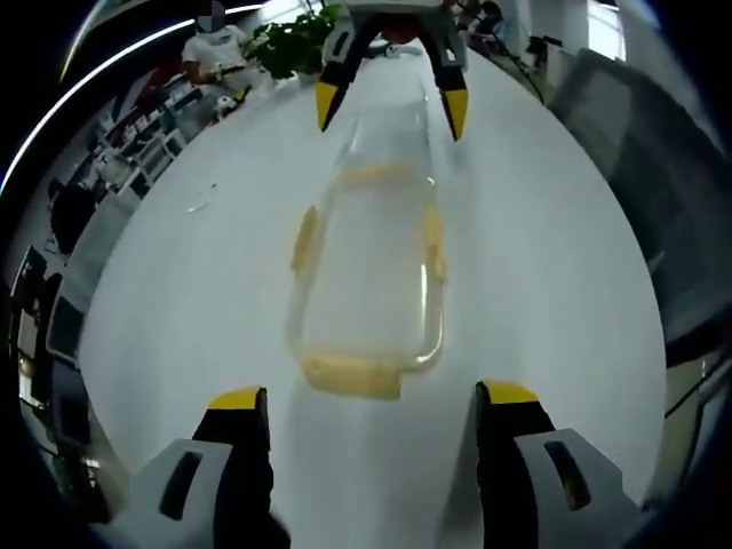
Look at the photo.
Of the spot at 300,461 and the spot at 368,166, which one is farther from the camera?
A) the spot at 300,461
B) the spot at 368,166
B)
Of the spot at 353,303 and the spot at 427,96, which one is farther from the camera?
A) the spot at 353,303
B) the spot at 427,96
B)
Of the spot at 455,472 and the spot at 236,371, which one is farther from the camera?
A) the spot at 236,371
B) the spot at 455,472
A)
